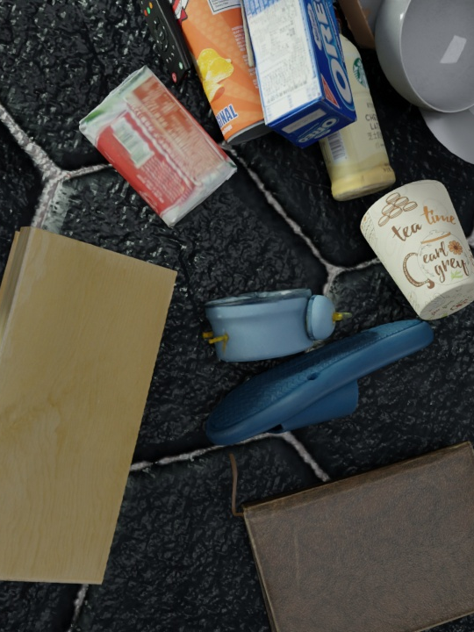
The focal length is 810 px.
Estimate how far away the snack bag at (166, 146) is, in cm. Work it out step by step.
Opposite edges: (108, 94), (205, 199)
True size ≈ 12.0 cm
Size in pixels = √((205 - 108)² + (199 - 94)²) = 143 px
Distance from the camera = focal length × true size / size in pixels = 810 × 12.0 / 143 = 68.0 cm
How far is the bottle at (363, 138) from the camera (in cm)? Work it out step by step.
Opposite edges: (341, 37), (385, 189)
True size ≈ 13.8 cm
Size in pixels = √((385 - 341)² + (189 - 37)²) = 158 px
Distance from the camera = focal length × true size / size in pixels = 810 × 13.8 / 158 = 70.7 cm
